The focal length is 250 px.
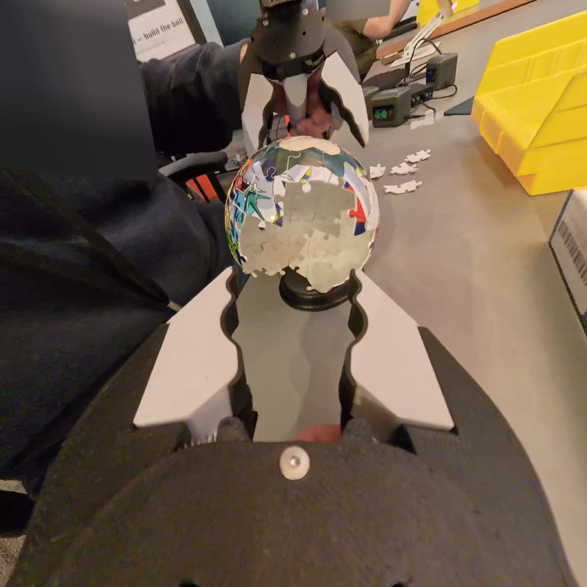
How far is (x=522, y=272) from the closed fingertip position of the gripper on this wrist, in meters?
0.186

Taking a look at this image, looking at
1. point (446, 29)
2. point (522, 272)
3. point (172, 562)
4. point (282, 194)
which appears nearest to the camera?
point (172, 562)

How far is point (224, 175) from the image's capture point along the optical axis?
275.5cm

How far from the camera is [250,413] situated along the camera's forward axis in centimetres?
18.4

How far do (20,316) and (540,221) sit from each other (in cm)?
42.1

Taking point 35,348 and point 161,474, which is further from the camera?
point 35,348

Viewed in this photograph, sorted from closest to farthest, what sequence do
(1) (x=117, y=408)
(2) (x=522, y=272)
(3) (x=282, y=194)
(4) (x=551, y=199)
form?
(1) (x=117, y=408), (3) (x=282, y=194), (2) (x=522, y=272), (4) (x=551, y=199)

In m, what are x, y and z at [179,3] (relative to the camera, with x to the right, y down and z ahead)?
(-0.241, -0.611, 0.519)

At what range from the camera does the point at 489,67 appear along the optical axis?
1.051 feet

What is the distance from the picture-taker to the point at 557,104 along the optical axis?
0.190 m

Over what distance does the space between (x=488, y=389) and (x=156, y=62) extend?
52.8cm

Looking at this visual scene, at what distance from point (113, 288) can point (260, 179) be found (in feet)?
0.498

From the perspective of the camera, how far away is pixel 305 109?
0.916 ft

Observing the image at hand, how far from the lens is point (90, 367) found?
0.607 ft

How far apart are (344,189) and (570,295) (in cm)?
17.5

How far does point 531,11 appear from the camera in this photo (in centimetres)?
90.6

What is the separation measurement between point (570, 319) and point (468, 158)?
275mm

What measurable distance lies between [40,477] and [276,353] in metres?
0.221

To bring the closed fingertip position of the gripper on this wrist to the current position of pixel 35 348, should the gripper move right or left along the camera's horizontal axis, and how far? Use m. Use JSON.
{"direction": "left", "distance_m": 0.173}

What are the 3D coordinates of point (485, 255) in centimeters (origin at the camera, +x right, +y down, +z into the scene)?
(17.0, -3.4, 21.8)

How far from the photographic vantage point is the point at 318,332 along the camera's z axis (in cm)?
21.8

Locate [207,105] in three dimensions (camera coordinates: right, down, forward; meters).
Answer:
(-0.122, -0.266, 0.348)

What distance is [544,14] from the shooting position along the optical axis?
0.793m

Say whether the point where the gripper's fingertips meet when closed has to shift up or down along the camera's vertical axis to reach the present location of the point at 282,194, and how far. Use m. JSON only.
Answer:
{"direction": "up", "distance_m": 0.049}

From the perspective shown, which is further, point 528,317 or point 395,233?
point 395,233

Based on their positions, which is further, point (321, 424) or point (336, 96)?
point (336, 96)

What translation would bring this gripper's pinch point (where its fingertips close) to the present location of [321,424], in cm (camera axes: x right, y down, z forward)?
(1.8, 10.3, 1.3)
